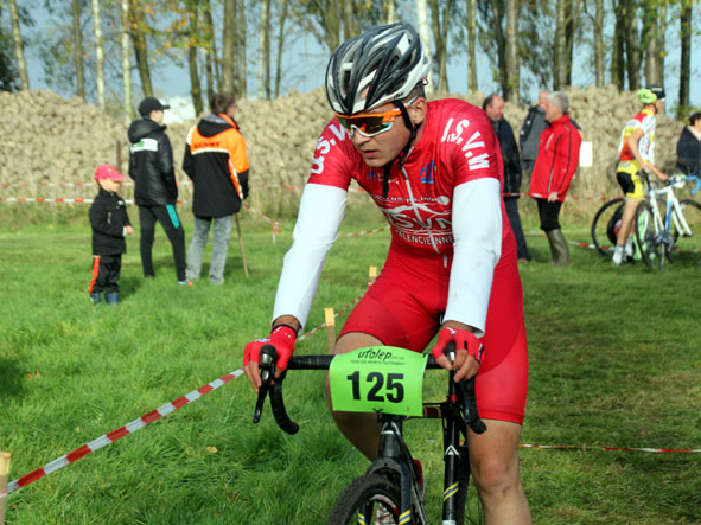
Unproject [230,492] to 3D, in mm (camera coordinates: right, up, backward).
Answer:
(-636, -1221, -4431)

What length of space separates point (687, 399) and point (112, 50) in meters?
41.1

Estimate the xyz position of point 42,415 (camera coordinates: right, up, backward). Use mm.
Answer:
(-2034, -1009, -5495)

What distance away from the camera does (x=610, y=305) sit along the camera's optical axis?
10.0 metres

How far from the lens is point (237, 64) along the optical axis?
47318 millimetres

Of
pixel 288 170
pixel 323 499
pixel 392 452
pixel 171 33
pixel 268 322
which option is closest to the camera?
pixel 392 452

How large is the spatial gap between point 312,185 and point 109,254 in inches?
268

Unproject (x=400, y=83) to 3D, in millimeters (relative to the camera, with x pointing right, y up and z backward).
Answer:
(163, 587, -2752)

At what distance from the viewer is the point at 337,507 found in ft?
7.19

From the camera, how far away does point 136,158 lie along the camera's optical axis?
11.2 metres

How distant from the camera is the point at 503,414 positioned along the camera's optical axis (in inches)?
114

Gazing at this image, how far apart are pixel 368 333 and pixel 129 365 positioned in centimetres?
419

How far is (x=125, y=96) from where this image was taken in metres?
34.5

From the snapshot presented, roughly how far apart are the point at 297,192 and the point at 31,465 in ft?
62.3

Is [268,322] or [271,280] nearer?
[268,322]

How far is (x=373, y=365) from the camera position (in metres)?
2.44

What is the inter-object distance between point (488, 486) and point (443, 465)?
2.02 meters

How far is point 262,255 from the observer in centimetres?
1529

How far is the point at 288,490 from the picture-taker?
14.3ft

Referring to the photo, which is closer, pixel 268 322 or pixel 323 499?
pixel 323 499

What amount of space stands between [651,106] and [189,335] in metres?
7.63

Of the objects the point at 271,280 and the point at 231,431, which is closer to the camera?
the point at 231,431

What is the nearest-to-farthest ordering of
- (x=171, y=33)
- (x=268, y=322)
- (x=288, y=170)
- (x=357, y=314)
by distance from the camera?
(x=357, y=314) → (x=268, y=322) → (x=288, y=170) → (x=171, y=33)
